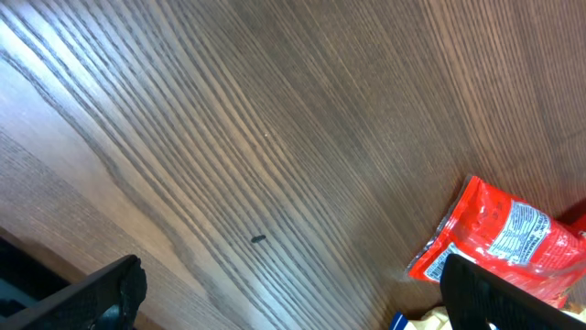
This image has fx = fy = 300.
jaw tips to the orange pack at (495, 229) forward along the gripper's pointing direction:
4.8 in.
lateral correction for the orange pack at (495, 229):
Right.
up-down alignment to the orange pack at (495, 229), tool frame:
3.1 in down.
